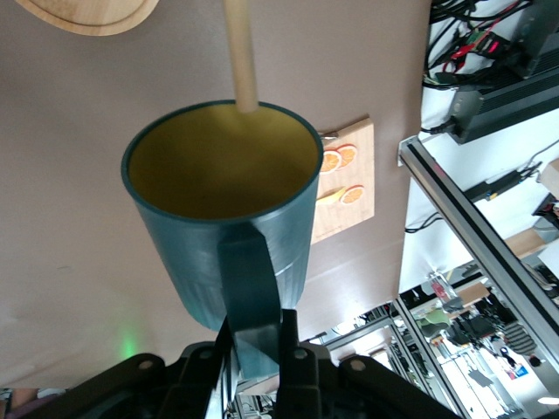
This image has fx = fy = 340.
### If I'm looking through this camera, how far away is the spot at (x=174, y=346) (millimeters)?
About 1117 mm

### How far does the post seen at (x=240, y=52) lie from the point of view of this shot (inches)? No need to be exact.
About 15 in

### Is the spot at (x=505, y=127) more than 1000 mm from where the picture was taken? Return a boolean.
False

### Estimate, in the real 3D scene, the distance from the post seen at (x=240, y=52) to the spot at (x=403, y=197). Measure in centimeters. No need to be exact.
About 60 cm

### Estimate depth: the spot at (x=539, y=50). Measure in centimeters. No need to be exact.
About 52 cm

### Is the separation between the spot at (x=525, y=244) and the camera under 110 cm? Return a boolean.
False

